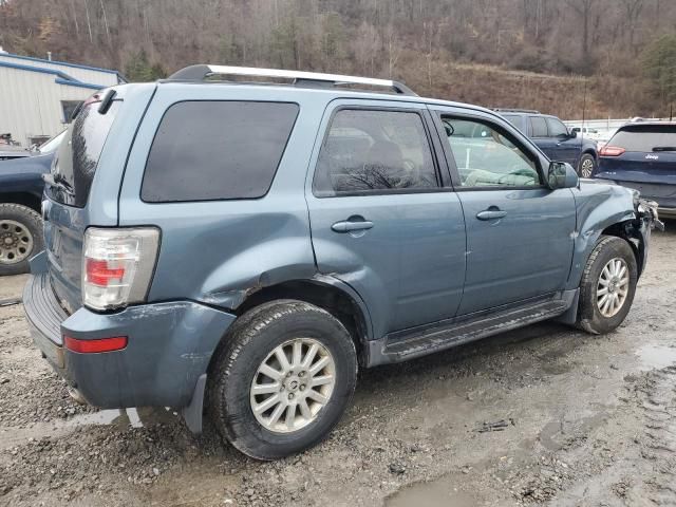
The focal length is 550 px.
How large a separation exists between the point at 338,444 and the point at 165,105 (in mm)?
1941

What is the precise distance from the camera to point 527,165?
13.0 feet

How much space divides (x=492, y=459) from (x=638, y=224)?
2.79m

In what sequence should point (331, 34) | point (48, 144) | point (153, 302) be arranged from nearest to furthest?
point (153, 302) → point (48, 144) → point (331, 34)

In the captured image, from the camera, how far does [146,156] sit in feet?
7.86

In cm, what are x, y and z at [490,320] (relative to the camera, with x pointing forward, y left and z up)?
(370, -102, -45)

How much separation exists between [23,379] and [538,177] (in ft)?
12.4

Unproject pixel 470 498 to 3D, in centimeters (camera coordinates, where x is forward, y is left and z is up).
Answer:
(258, -62, -114)

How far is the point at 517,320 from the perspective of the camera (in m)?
3.81

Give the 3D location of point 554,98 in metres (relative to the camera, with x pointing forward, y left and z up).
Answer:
(78.00, -30.49, 21.84)

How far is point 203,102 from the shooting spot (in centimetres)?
257

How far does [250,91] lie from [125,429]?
2.00m

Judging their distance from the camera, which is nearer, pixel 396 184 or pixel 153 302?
pixel 153 302

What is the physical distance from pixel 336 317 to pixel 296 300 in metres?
0.33

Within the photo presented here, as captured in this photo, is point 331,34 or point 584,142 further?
point 331,34

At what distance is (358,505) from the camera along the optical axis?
2.52 metres

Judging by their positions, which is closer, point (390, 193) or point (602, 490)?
point (602, 490)

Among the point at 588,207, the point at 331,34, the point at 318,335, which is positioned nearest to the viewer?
the point at 318,335

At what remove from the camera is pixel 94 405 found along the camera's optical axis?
241cm

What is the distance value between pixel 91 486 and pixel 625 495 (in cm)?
252

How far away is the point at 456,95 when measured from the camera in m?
79.7

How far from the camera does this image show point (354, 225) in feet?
9.41

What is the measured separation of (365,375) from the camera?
383cm
